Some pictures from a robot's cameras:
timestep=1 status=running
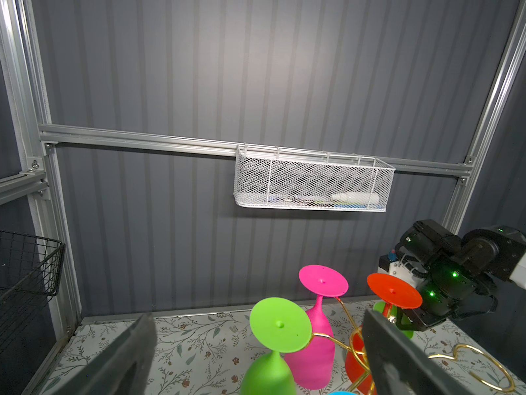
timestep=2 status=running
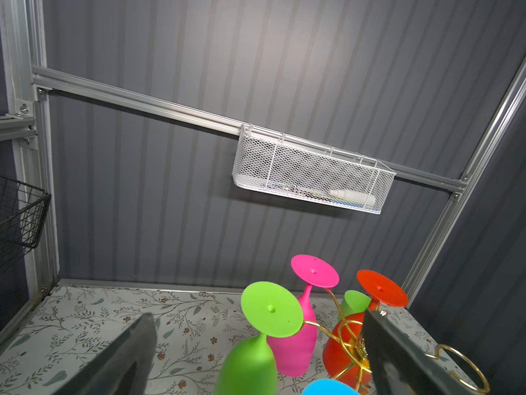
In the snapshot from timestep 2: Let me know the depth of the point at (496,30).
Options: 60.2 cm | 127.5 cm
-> 60.2 cm
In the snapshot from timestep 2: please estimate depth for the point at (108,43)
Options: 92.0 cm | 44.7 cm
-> 44.7 cm
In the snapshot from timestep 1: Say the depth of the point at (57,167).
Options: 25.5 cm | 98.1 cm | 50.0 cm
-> 50.0 cm
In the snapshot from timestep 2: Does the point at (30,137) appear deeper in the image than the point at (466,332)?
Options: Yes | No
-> No
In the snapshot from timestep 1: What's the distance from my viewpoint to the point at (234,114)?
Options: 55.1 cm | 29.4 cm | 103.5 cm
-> 55.1 cm
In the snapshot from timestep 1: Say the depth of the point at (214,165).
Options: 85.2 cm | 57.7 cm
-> 57.7 cm
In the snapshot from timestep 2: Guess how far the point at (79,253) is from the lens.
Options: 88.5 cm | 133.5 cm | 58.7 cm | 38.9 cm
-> 58.7 cm
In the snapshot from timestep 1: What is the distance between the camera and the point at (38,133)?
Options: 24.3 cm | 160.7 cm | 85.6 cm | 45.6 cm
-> 45.6 cm
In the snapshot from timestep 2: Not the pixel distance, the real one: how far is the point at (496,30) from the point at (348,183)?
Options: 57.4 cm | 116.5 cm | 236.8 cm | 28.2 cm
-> 57.4 cm
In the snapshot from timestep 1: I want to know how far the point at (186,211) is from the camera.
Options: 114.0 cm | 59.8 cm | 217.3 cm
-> 59.8 cm
